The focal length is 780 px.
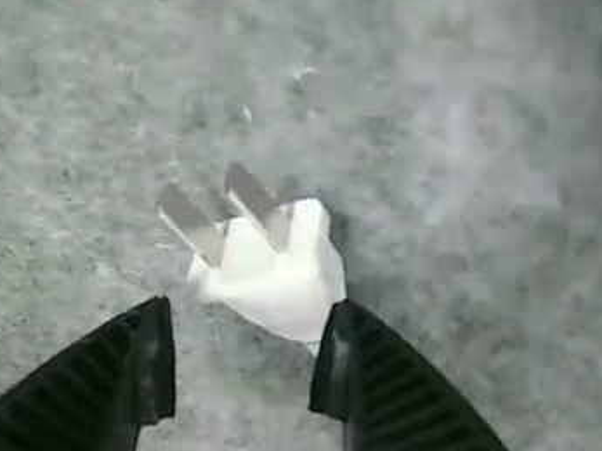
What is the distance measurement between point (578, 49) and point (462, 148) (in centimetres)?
2.1

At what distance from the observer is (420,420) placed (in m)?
0.10

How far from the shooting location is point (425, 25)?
0.11 m

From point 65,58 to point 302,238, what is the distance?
1.80 inches

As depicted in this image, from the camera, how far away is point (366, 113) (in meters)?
0.12

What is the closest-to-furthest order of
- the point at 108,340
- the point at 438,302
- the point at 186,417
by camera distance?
the point at 108,340
the point at 438,302
the point at 186,417

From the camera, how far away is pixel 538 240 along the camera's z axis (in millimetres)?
130

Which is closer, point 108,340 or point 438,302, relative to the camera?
point 108,340

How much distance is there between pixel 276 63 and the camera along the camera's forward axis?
115 mm

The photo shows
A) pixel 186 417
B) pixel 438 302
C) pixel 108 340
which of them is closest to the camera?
pixel 108 340

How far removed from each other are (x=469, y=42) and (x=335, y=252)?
40mm

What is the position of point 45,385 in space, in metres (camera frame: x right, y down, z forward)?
(-0.033, 0.021, 0.100)

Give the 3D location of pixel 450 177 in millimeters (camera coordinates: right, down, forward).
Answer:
(23, -8, 125)

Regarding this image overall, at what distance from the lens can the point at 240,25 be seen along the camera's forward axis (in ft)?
0.37

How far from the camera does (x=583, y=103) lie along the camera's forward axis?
116 millimetres

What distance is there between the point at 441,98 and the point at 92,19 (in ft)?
0.17

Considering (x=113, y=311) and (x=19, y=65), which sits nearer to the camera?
(x=19, y=65)

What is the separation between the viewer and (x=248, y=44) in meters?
0.11

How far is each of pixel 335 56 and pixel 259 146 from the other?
0.063ft

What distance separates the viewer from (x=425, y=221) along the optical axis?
0.13m

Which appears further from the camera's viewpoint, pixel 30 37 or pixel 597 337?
pixel 597 337

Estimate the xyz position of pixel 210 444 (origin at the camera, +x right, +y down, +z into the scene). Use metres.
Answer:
(-0.019, 0.046, 0.165)
